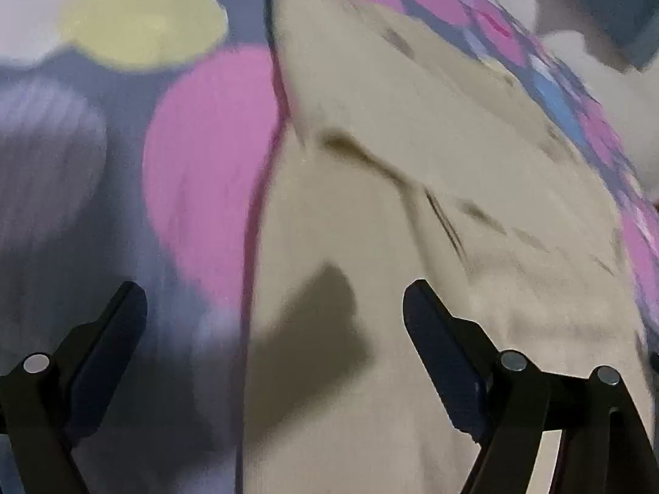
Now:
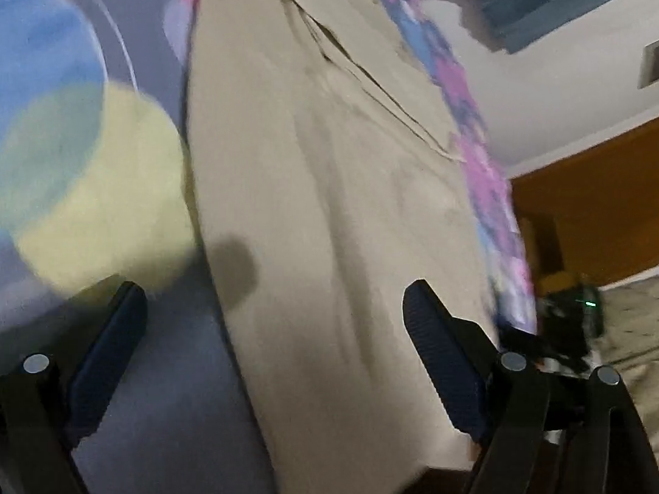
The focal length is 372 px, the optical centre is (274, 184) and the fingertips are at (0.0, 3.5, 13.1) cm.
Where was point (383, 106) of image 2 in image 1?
[552, 281]
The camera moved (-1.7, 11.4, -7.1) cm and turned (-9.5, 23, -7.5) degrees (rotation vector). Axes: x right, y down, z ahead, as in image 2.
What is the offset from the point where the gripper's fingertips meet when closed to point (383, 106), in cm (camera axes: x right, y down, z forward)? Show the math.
Match in image 1: (552, 281)
Lens distortion: too large to triangulate
Estimated depth ≈ 34.6 cm
Right of the camera ≈ 10.7 cm
Down from the camera ≈ -7.5 cm
From the fingertips = (right, down, depth) − fingertips = (10.7, -7.5, 34.6) − (0.0, 3.5, 13.1) = (10.7, -11.0, 21.5) cm
Would closing now pinch that exact spot? no
